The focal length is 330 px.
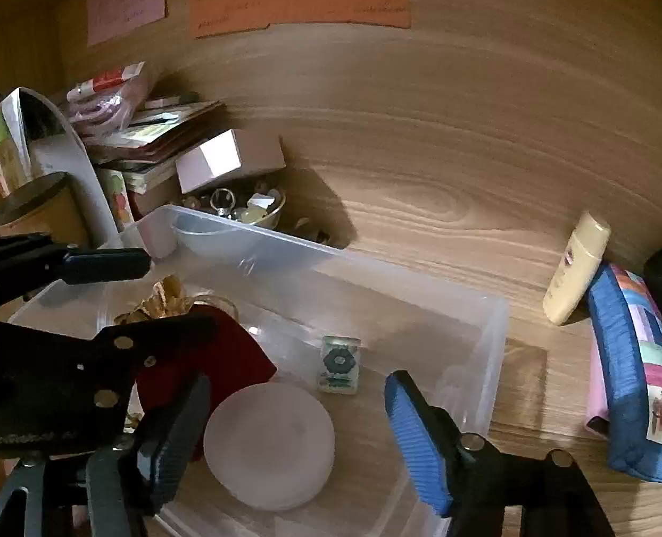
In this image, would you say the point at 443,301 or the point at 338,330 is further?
the point at 338,330

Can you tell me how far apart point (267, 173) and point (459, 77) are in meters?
0.190

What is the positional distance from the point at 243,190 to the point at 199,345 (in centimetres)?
17.9

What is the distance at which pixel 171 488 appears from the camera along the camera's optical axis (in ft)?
0.200

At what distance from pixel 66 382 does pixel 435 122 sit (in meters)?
0.281

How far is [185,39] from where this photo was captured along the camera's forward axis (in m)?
0.251

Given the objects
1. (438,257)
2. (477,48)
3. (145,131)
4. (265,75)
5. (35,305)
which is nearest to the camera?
(35,305)

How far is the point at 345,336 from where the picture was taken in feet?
0.738

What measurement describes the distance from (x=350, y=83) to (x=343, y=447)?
0.876 feet

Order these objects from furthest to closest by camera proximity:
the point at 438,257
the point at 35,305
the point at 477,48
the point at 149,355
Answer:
the point at 438,257
the point at 477,48
the point at 35,305
the point at 149,355

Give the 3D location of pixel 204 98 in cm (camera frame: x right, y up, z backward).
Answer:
(-12.5, 17.9, -28.9)

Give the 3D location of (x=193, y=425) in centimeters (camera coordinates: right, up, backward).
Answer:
(-4.2, -4.8, -8.7)

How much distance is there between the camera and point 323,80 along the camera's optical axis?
0.816 ft

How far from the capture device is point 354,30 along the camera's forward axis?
8.42 inches

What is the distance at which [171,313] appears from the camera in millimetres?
144

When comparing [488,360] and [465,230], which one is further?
[465,230]

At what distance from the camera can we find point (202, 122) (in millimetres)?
281

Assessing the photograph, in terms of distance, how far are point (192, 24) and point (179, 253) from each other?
235 mm

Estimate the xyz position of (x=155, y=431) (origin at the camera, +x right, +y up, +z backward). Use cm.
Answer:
(-4.6, -4.3, -7.0)

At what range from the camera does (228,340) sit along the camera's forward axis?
0.539 feet

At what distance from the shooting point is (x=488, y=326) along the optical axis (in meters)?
0.157

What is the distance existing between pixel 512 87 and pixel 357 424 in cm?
26.6
